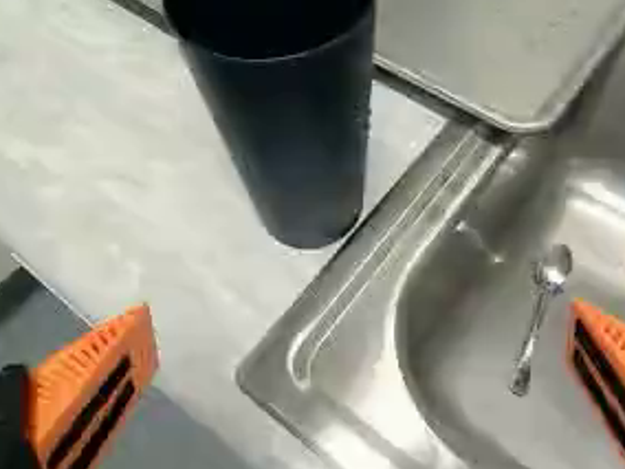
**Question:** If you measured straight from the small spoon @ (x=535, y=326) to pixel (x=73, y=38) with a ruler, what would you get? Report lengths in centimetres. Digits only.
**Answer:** 49.6

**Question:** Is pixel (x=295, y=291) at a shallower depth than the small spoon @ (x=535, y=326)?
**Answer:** Yes

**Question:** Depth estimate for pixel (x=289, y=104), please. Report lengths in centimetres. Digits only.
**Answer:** 21.5

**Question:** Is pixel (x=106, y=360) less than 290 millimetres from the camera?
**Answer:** Yes

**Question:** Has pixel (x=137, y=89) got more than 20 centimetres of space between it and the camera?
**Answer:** Yes

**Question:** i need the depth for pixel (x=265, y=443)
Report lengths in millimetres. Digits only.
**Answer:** 290

